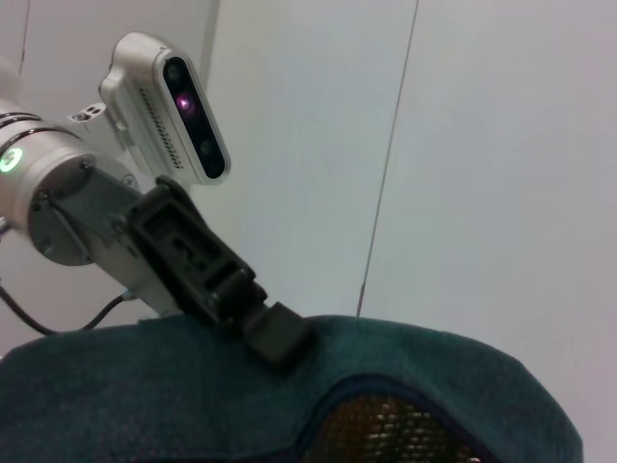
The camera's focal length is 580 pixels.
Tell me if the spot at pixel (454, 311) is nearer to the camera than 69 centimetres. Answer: Yes.
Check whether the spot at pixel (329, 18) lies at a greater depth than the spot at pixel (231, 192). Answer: No.
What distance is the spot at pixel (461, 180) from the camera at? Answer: 50.6 centimetres.
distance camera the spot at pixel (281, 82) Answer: 84.9 centimetres.
